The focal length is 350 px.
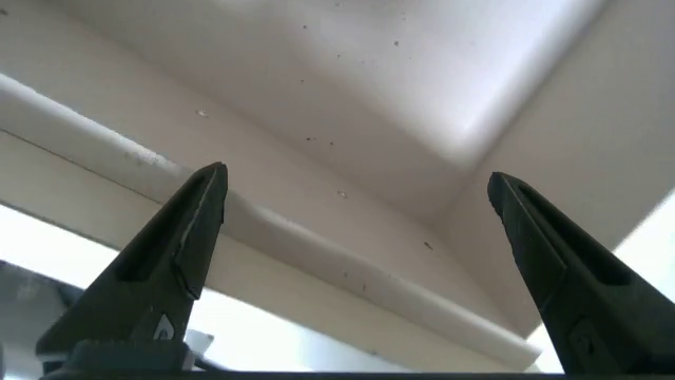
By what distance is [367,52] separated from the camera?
262 millimetres

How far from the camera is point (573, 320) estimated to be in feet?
0.28

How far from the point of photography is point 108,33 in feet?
0.76

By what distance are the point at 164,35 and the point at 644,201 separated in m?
0.30

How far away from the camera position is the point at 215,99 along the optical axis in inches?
10.05

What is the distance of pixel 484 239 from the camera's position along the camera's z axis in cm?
24.9

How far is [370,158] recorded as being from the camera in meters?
0.29

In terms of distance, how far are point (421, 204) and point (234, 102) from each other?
0.18m

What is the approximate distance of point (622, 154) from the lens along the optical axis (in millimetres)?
188

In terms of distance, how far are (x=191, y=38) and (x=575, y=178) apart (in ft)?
0.88

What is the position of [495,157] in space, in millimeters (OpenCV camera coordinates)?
(130, -26, 279)

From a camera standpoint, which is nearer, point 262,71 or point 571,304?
point 571,304

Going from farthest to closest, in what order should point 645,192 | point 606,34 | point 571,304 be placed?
point 606,34, point 645,192, point 571,304

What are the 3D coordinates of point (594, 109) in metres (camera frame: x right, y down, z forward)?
(0.165, -0.052, 0.217)

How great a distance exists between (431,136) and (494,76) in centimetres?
6.7

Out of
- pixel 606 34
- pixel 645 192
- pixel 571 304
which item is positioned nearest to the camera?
pixel 571 304

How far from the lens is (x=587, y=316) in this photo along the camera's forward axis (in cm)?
8.0

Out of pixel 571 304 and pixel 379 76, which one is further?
pixel 379 76

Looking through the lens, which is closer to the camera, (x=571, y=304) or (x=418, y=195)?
(x=571, y=304)

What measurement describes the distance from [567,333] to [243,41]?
248mm

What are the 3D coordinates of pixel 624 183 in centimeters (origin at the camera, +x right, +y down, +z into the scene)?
(15.4, -0.4, 18.1)

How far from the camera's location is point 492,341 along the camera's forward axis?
0.19 meters

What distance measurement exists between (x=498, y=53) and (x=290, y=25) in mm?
163
